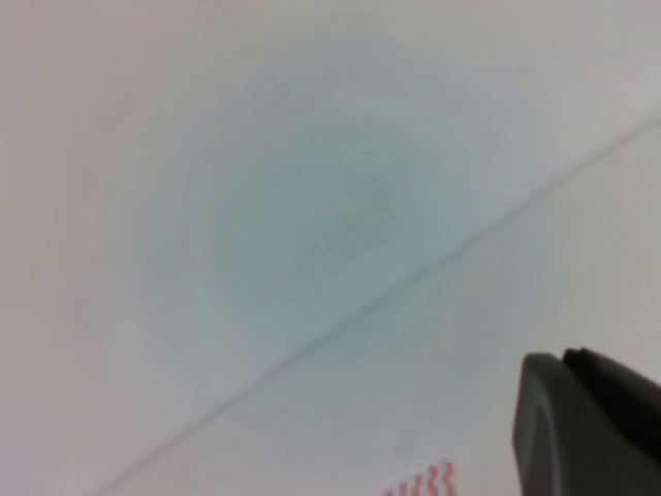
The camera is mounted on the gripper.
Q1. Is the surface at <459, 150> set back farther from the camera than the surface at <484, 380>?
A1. Yes.

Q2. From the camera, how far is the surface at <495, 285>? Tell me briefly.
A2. 62.7 cm.

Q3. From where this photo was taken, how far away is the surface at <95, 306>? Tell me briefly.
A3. About 72.1 cm.

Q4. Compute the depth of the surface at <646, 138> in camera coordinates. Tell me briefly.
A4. Looks like 65.9 cm.

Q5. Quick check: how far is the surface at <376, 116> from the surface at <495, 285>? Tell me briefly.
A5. The distance is about 21.1 cm.

